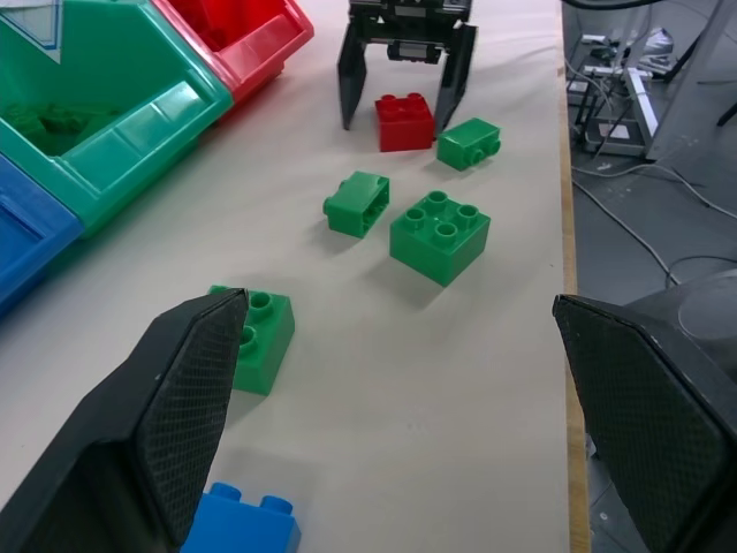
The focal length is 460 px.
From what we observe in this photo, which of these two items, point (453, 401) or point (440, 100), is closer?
point (453, 401)

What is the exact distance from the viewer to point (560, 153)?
0.260m

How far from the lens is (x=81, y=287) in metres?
0.202

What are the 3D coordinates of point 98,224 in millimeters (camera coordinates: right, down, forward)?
(-132, -27, 221)

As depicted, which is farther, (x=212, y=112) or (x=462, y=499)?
(x=212, y=112)

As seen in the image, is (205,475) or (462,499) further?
(462,499)

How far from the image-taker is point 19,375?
17.0 cm

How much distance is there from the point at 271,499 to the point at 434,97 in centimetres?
27.7

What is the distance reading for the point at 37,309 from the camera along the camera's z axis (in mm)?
194

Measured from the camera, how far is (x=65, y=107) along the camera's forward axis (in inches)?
11.21

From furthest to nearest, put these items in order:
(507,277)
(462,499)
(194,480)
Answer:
(507,277), (462,499), (194,480)

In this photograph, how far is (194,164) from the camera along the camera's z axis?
0.268 m

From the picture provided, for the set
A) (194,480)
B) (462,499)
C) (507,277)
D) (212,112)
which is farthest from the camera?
(212,112)

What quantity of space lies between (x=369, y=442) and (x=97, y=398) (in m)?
0.099

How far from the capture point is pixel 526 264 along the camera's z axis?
0.200 meters

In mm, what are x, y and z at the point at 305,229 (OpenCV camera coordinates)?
(-31, -24, 225)

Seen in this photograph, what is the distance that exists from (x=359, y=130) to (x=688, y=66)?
147.1cm

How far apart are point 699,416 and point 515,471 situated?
85 millimetres

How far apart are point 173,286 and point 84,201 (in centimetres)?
5.0

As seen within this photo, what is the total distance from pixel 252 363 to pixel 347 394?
0.113 ft

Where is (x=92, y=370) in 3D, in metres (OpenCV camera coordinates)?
(-0.104, 0.035, 0.170)

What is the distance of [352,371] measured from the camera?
0.545 ft

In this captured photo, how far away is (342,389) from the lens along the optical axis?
0.527ft
